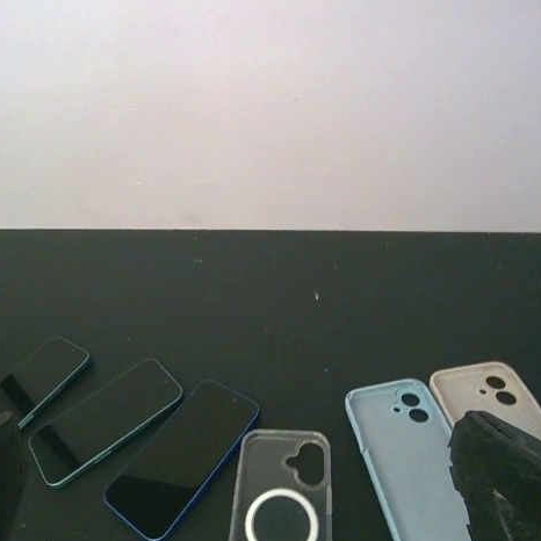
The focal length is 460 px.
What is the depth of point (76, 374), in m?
0.50
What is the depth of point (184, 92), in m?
0.57
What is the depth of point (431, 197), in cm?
57.7
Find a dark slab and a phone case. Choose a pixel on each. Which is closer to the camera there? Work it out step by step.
Dark slab: pixel (297, 318), depth ~ 51.6 cm
Phone case: pixel (293, 527), depth ~ 34.4 cm
Depths: 34.4 < 51.6
Closer: phone case
